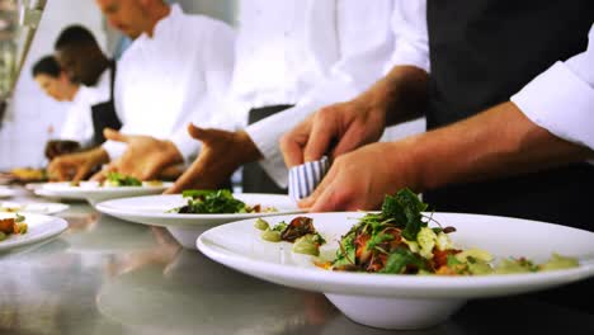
pixel (x=486, y=86) depth from viewpoint - 47.4 inches
real distance the white plate at (x=188, y=221) to pixel (x=486, y=86) - 19.4 inches
distance from pixel (x=211, y=155) to pixel (x=521, y=119) - 23.1 inches
pixel (x=211, y=155) depth value - 56.2 inches
depth of the white plate at (x=188, y=221) - 40.5 inches
measured depth of pixel (x=494, y=286) - 31.6 inches
